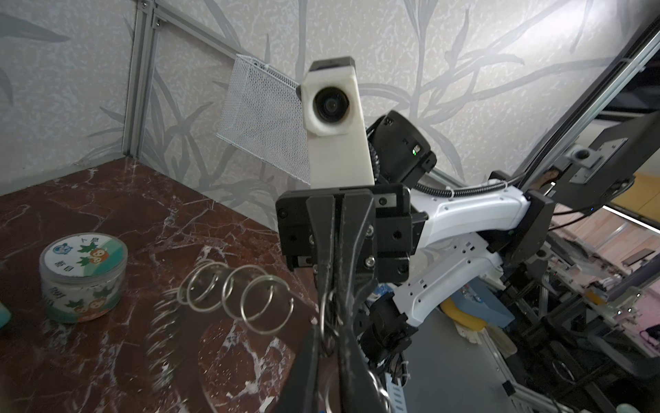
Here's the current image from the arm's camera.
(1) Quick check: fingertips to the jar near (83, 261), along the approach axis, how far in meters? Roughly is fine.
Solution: 0.19
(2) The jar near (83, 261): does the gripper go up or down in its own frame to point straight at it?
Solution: down
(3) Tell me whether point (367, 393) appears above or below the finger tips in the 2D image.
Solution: below
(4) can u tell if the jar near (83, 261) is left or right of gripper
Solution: left
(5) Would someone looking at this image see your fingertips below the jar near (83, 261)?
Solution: yes
